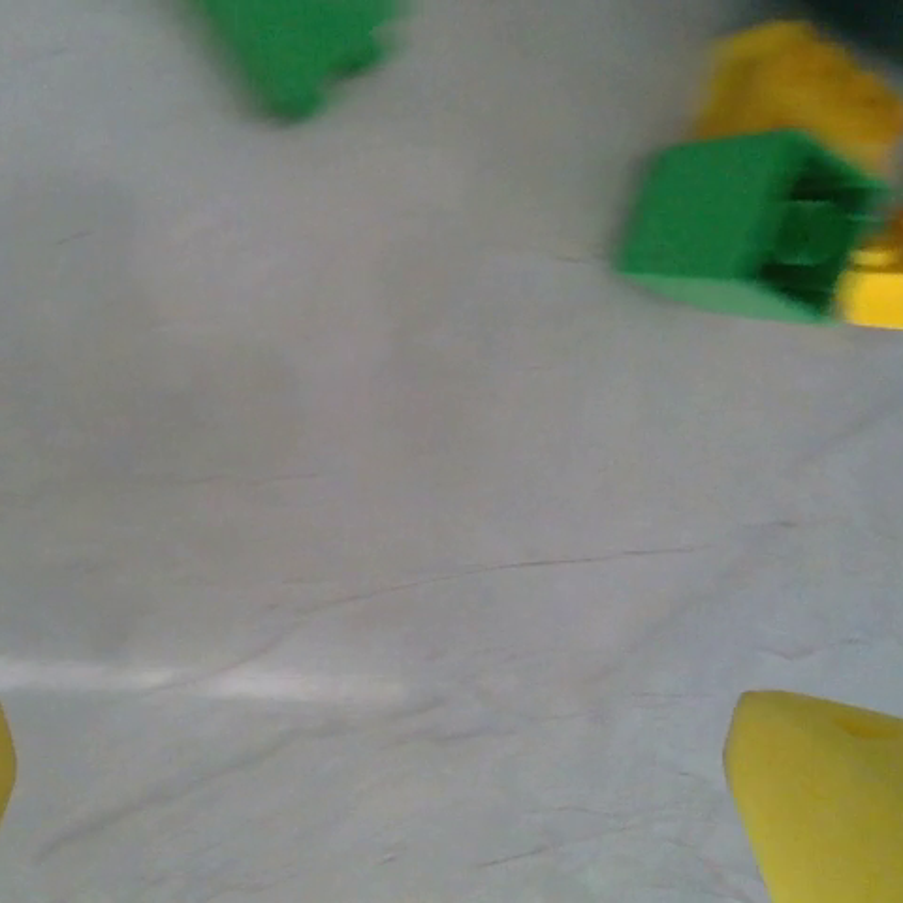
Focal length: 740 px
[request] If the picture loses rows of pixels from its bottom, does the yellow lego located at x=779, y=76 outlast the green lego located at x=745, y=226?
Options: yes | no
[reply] yes
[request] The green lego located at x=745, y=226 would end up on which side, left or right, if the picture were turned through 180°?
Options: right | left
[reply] left
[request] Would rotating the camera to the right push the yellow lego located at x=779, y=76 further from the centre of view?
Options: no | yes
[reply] no
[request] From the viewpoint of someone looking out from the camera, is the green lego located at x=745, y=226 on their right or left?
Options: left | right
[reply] right
